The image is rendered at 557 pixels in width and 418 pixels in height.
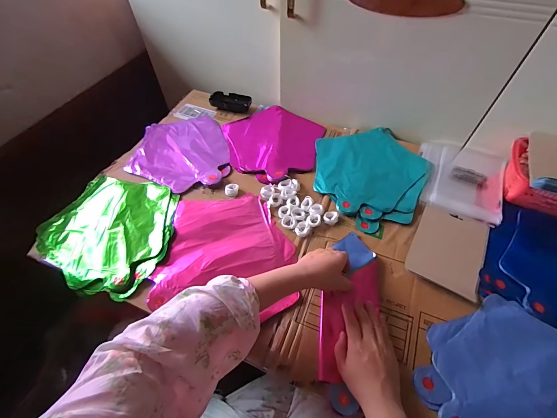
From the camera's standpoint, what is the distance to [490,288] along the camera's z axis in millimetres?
480

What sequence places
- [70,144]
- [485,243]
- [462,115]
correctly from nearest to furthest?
[485,243], [462,115], [70,144]

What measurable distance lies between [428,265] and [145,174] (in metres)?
0.608

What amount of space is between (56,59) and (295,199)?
88.7 centimetres

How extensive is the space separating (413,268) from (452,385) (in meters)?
0.176

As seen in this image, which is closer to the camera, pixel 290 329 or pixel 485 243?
pixel 290 329

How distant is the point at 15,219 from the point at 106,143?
363mm

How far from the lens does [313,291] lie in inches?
18.93

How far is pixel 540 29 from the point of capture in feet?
1.631

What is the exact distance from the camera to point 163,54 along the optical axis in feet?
3.133

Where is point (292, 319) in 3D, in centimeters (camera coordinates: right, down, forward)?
(2.2, 17.9, 45.9)

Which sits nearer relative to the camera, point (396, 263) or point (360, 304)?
point (360, 304)

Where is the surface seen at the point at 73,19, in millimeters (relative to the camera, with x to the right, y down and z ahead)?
(-608, -561, 848)

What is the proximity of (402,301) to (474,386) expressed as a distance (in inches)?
5.49

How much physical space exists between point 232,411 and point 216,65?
1.031 m

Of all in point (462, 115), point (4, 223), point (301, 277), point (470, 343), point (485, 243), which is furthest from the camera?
point (4, 223)

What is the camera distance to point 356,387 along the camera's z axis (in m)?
0.380

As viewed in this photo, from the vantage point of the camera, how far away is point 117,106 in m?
1.025

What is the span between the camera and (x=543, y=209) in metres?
0.580

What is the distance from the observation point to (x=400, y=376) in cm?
40.7

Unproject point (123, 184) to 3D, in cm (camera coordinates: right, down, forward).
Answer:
(-34.7, -5.4, 63.7)

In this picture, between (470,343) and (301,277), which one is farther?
(470,343)

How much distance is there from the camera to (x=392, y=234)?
0.549m
